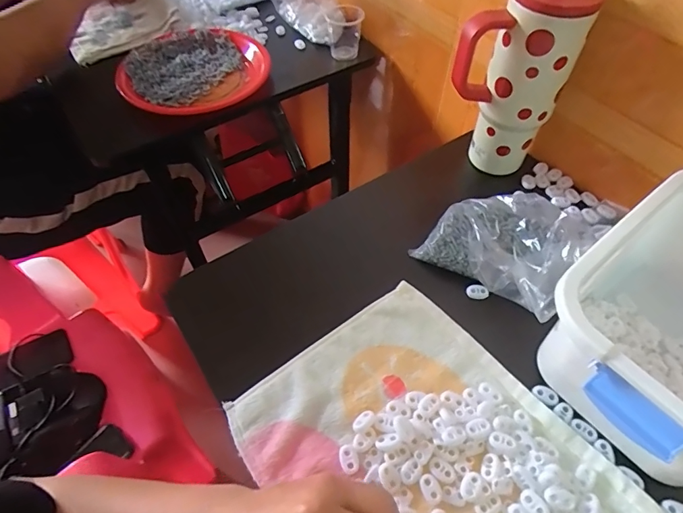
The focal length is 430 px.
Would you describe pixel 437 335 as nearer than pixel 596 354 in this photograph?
No

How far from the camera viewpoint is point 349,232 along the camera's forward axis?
50.5 centimetres

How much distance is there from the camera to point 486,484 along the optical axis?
0.346m

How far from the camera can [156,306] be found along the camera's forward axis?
1228 millimetres

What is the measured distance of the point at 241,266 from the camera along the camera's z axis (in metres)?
0.485

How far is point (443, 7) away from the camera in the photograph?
2.046 feet

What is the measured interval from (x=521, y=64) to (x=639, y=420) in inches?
13.66

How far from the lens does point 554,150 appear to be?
22.64 inches

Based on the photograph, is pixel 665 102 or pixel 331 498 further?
pixel 665 102

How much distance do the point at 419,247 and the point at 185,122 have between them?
0.408 metres

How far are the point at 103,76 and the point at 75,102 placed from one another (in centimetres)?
6.9

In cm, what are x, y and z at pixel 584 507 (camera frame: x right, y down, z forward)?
(18.7, 19.3, 33.4)

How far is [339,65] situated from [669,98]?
19.86 inches

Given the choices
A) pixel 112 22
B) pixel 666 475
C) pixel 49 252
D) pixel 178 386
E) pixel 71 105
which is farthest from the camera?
pixel 178 386

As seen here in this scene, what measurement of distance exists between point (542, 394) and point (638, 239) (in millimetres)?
202

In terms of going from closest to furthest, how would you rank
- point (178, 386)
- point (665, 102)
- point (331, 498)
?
point (331, 498) → point (665, 102) → point (178, 386)

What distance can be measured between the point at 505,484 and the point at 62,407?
0.807m

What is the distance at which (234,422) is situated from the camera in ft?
1.252

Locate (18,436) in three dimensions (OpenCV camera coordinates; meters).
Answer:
(-0.598, 0.333, 0.803)

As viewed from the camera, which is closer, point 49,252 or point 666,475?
point 666,475

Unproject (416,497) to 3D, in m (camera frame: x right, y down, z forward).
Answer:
(0.059, 0.192, 0.345)

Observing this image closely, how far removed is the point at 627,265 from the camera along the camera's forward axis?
0.470 m

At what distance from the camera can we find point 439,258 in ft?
1.556
